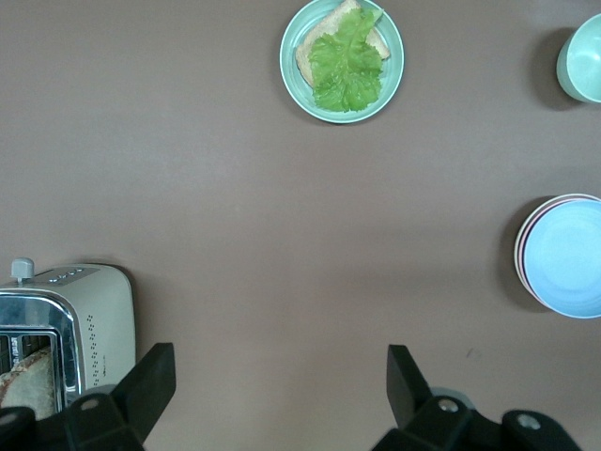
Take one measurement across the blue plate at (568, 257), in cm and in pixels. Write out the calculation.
True span ~ 18.6 cm
Edge pixels: (562, 204), (562, 313)
Span in pixels = 313 - 204 = 109 px
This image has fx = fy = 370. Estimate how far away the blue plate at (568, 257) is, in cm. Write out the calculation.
Depth = focal length * true span / span in pixels = 370 * 18.6 / 109 = 63.1 cm
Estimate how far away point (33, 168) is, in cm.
59.7
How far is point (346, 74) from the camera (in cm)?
56.7
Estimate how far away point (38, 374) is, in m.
0.47
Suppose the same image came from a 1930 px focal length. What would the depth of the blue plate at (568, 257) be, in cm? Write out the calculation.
Depth = focal length * true span / span in pixels = 1930 * 18.6 / 109 = 329.3 cm
